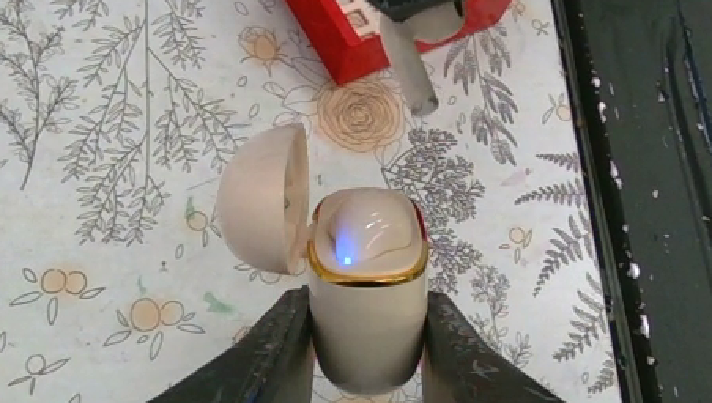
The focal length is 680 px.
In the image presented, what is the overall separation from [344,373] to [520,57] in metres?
0.26

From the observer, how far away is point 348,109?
0.31 m

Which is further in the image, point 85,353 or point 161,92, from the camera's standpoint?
point 161,92

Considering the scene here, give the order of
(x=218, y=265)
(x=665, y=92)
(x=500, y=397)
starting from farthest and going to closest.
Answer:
(x=665, y=92) > (x=218, y=265) > (x=500, y=397)

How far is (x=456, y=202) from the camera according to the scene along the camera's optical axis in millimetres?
304

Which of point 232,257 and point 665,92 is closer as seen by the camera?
point 232,257

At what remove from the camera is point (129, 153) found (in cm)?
28.5

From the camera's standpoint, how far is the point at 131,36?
12.04 inches

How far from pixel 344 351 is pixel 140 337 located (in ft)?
0.53

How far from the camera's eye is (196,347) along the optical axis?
260 mm

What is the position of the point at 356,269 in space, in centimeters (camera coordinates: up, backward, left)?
(-1.2, -11.5, 0.0)

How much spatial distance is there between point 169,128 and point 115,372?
0.340 feet

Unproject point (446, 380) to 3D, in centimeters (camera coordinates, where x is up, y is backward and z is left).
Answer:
(-2.6, -9.7, -1.3)

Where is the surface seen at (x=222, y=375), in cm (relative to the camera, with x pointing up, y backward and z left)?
(-2.4, -9.4, 1.8)

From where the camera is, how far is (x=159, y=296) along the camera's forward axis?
0.27 metres

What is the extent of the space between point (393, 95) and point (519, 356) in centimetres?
13.1

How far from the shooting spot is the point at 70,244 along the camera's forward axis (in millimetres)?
266

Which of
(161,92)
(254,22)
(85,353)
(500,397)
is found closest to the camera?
(500,397)

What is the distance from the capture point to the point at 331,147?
11.95 inches

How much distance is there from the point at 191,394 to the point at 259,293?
186mm

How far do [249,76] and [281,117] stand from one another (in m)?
0.03

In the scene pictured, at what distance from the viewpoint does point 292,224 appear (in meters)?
0.12

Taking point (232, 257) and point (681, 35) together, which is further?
point (681, 35)
